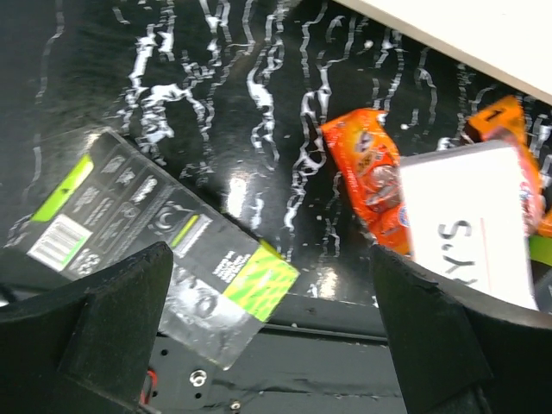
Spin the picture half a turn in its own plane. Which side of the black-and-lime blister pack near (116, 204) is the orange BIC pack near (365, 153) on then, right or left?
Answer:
left
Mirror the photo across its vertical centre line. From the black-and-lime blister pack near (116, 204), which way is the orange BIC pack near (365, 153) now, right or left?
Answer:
left
